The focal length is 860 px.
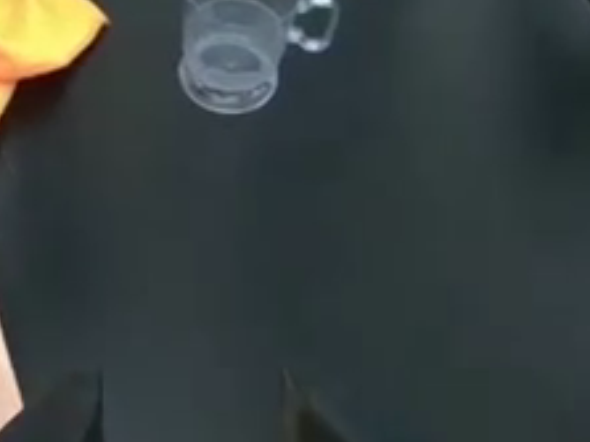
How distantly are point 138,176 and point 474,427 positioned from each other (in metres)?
0.252

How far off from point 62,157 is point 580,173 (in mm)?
341

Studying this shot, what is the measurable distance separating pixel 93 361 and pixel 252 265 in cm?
11.5

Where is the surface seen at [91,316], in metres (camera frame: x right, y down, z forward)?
(-0.121, 0.056, 0.495)

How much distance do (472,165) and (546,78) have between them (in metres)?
0.100

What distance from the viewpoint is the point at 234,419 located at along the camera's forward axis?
18.87 inches

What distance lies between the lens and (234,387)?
1.604ft

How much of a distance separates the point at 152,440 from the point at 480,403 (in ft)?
0.616

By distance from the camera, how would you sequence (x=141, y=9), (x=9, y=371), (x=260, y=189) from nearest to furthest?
(x=9, y=371) → (x=260, y=189) → (x=141, y=9)

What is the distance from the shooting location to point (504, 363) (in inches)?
20.83

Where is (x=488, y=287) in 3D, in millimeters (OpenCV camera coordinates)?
(113, 41, 555)

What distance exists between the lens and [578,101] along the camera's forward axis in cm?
64.6

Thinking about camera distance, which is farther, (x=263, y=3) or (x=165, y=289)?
(x=263, y=3)

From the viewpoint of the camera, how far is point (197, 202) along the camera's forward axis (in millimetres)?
550

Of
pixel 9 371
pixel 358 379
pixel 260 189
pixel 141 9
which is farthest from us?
pixel 141 9

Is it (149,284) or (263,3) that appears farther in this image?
(263,3)

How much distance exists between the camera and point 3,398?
313 millimetres

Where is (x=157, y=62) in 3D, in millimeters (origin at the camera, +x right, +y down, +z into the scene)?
(-99, -112, 605)

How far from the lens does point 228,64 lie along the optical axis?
1.853ft

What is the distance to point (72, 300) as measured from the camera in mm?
499

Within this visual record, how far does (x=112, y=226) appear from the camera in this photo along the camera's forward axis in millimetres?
530

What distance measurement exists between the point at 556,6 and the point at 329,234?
0.275 meters
